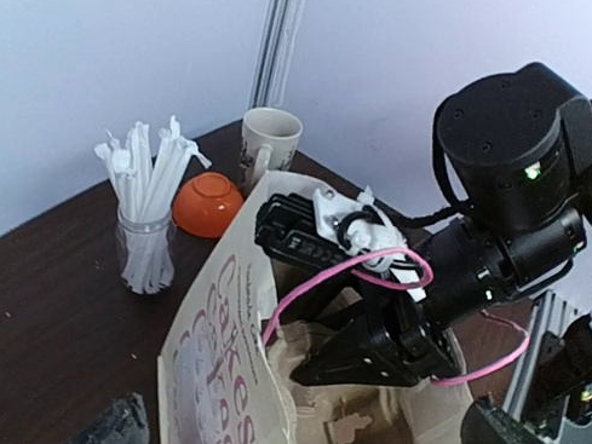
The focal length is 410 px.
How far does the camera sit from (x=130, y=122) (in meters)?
0.630

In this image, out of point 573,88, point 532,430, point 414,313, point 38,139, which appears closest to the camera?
point 573,88

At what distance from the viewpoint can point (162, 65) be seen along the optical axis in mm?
620

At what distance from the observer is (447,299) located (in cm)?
21.5

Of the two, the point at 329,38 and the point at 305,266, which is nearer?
the point at 305,266

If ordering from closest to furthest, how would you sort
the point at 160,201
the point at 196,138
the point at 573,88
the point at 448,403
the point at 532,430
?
the point at 573,88 → the point at 448,403 → the point at 160,201 → the point at 532,430 → the point at 196,138

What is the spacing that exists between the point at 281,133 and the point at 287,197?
1.484 feet

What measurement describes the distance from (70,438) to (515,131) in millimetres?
461

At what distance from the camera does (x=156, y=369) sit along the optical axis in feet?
1.402

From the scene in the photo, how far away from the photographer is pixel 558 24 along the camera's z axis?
48.1cm

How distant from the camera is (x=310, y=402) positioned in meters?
0.261

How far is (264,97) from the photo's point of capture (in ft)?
2.856

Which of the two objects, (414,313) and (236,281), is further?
(236,281)

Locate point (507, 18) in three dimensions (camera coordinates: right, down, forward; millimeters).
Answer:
(332, -319, 525)

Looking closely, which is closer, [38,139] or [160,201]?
[160,201]

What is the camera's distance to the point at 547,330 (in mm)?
592

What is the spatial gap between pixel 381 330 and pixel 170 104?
61.2 cm

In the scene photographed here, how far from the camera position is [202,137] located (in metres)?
0.784

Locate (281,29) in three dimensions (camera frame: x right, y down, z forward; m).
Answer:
(-0.030, -0.392, 0.767)

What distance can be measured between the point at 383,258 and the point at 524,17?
1.824ft

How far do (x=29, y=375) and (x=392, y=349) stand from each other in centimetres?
40.6

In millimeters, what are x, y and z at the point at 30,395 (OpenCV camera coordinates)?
(-294, 192, 358)
